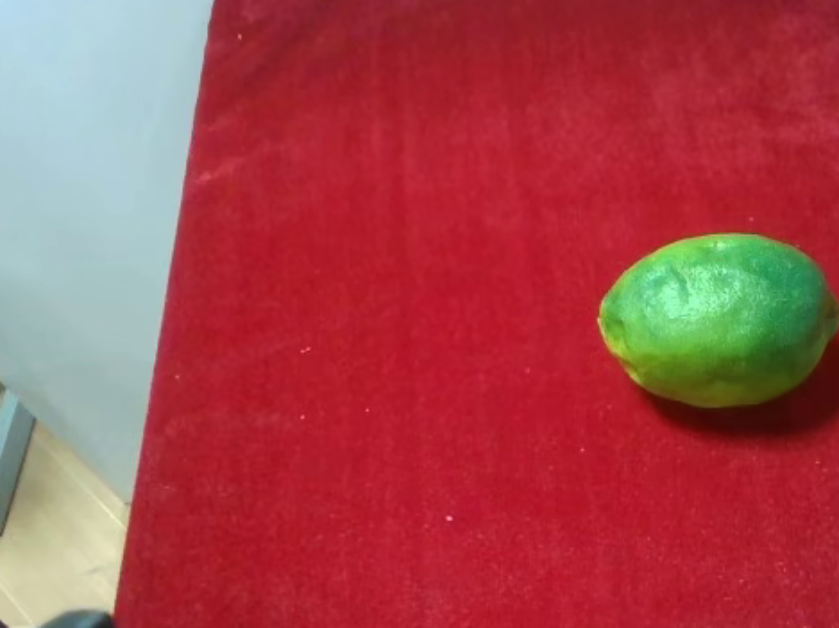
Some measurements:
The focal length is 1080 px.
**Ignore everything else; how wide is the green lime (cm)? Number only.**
7.8

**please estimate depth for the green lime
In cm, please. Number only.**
38.0

